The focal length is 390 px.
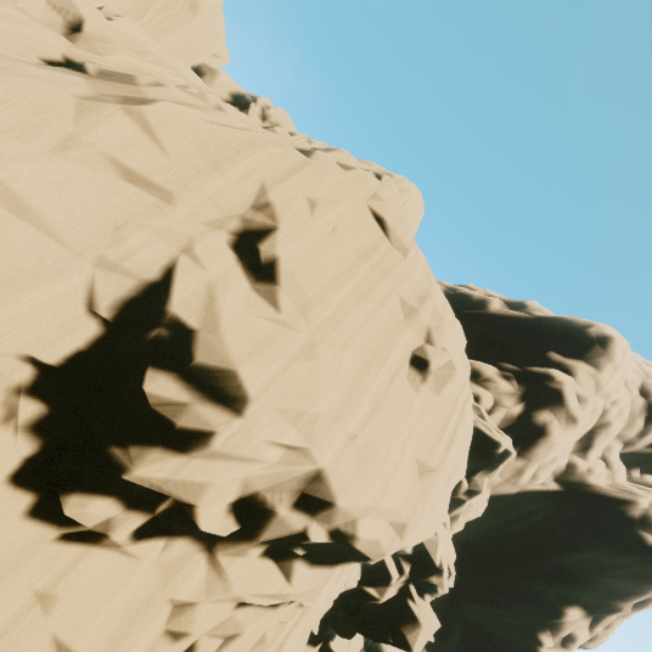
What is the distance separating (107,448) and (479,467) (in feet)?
55.6

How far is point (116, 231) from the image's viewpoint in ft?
22.9

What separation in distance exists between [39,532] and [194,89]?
1377cm

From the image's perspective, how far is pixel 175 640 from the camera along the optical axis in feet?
24.5

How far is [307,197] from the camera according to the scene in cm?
934

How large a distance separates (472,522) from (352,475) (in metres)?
24.5

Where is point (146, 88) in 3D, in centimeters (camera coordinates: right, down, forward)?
(-389, -515, 823)

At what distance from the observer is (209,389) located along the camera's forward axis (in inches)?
276

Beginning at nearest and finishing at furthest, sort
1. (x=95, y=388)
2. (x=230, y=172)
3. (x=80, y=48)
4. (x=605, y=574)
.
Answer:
(x=95, y=388) → (x=230, y=172) → (x=80, y=48) → (x=605, y=574)

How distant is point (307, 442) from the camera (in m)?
7.72

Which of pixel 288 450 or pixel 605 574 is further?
pixel 605 574

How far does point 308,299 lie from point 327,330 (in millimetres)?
895

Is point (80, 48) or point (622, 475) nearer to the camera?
point (80, 48)

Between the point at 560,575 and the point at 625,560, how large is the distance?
14.3 ft

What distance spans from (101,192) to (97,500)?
5311 millimetres

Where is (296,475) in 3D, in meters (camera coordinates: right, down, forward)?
(-0.61, 2.94, 7.71)

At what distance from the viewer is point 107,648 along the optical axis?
6.44 m

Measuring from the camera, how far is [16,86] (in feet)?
18.3

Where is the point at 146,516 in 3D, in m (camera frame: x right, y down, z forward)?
(-3.23, 3.40, 6.88)

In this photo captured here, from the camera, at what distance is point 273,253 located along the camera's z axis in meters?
8.54

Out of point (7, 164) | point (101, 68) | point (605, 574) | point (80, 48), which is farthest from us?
point (605, 574)

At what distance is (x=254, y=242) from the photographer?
8517 mm
